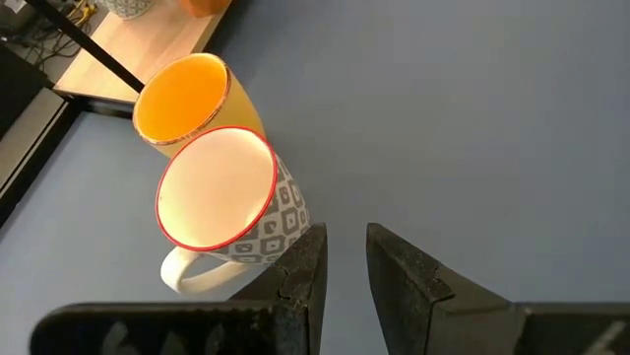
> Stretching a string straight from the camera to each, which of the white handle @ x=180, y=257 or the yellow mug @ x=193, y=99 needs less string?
the white handle
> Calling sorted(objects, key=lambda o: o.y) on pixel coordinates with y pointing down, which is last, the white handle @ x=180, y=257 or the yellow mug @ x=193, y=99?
the white handle
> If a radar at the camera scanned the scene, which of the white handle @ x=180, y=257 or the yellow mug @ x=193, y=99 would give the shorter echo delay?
the white handle
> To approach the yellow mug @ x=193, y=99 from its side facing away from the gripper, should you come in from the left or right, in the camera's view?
left
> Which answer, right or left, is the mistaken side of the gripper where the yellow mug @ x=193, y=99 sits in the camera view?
right
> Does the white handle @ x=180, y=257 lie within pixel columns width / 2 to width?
no
